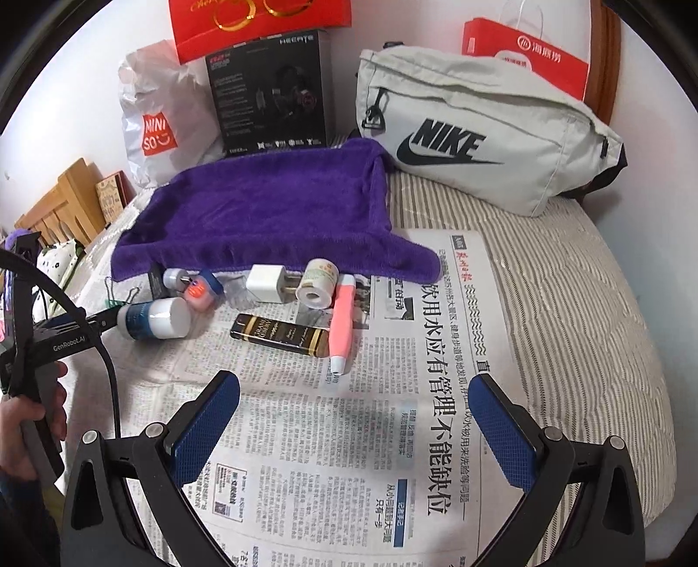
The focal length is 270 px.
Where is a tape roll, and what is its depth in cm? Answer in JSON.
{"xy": [318, 282], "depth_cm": 20.6}
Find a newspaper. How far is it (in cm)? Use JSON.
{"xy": [371, 467], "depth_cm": 14.4}
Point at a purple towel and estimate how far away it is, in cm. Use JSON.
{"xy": [289, 209], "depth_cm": 30.9}
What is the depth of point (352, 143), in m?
0.356
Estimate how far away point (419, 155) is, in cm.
32.1
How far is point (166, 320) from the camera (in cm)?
18.5
